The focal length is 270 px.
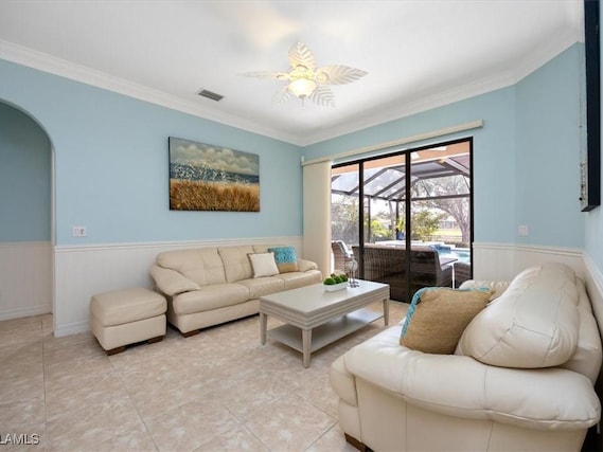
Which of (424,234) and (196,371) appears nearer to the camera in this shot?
(196,371)

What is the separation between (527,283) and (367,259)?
3.05 meters

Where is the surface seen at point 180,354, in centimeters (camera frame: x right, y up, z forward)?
(-110, -117, 247)

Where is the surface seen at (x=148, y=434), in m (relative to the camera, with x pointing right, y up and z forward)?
(-0.86, -1.18, 1.53)

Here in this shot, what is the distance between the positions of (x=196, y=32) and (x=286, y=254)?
9.59ft

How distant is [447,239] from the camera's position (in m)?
3.65

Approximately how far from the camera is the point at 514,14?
2114mm

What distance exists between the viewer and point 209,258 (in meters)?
3.65

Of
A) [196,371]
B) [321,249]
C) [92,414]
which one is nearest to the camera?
[92,414]

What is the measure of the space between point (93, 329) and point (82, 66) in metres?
2.74

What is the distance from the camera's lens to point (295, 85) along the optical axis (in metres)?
2.39

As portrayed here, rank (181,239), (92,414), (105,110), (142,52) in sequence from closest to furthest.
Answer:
1. (92,414)
2. (142,52)
3. (105,110)
4. (181,239)

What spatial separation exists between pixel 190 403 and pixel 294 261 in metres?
2.60

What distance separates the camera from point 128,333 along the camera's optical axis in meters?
2.51

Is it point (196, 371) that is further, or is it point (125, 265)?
point (125, 265)

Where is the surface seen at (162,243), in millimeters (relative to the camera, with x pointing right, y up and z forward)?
(-1828, -239, 3575)

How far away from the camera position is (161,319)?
271cm

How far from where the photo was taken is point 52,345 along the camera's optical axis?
2628mm

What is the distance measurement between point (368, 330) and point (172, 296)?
2151mm

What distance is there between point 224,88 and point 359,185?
2527 millimetres

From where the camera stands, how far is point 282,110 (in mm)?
3999

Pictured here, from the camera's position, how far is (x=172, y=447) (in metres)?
1.44
